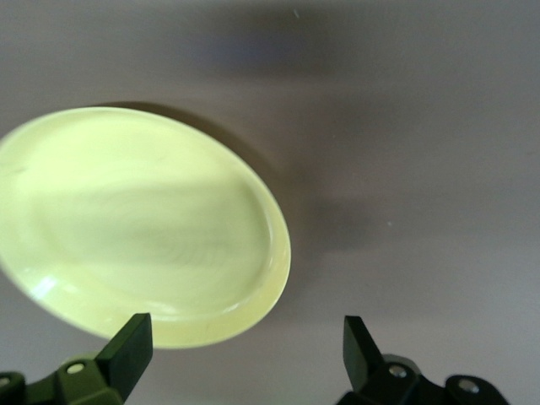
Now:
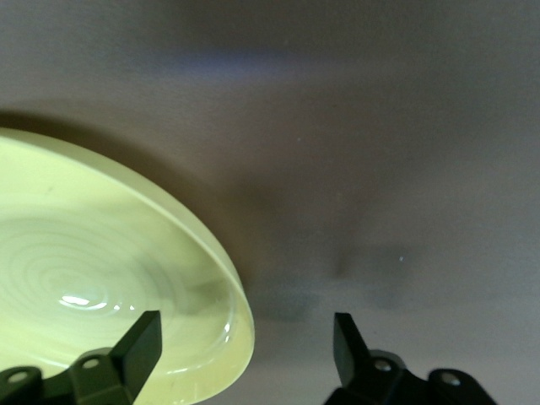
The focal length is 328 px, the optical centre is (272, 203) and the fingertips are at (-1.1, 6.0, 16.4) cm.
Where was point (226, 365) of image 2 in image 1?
[251, 312]
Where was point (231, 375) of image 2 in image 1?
[254, 319]
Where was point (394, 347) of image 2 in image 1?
[377, 306]
